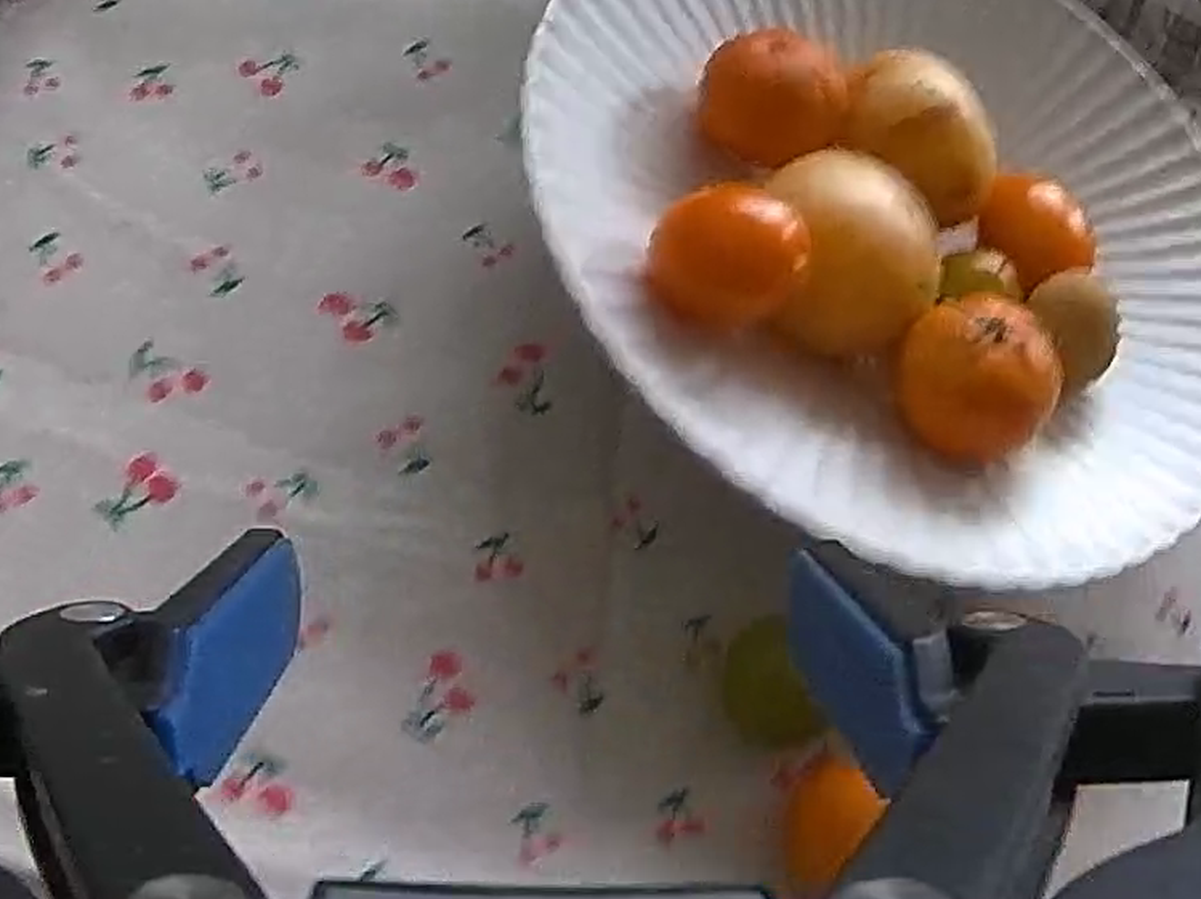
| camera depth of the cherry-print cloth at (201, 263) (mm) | 272 |
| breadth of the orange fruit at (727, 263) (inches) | 1.2 |
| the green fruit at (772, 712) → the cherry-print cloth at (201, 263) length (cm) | 16.2 |
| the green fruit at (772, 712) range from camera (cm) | 23.0 |
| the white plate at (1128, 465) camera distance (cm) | 26.0 |
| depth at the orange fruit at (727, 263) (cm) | 24.4 |
